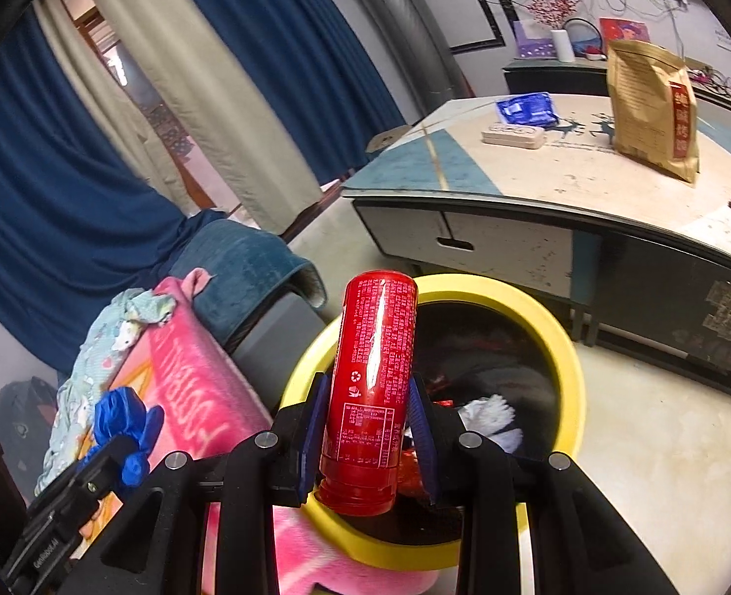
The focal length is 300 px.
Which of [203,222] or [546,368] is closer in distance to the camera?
[546,368]

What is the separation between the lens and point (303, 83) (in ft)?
4.608

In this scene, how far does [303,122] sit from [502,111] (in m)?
1.273

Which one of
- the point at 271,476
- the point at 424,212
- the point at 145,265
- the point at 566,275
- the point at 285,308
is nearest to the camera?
the point at 271,476

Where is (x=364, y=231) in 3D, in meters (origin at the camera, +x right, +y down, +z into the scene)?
(-0.005, -0.329, 1.479)

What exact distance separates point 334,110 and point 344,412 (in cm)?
187.0

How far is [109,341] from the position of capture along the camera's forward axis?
1.556ft

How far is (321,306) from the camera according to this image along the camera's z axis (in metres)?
0.965

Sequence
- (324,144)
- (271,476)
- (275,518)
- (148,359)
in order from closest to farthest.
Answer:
(271,476)
(275,518)
(148,359)
(324,144)

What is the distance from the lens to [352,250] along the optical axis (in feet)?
4.628

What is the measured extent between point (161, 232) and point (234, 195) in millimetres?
534

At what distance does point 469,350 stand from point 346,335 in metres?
0.258

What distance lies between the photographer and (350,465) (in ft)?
0.313

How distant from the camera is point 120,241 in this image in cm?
105.6

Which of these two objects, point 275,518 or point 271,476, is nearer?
point 271,476

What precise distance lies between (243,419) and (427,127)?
3.252 feet

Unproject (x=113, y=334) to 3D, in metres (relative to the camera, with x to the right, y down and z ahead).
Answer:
(-0.548, 0.074, 0.485)

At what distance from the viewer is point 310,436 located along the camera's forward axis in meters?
0.081

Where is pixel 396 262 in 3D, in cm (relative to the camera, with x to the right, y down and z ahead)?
(12.4, -13.9, 120.3)

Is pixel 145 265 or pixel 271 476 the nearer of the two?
pixel 271 476

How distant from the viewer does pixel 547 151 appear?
510 millimetres

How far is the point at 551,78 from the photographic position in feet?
3.313

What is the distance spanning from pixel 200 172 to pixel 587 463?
6.608 feet
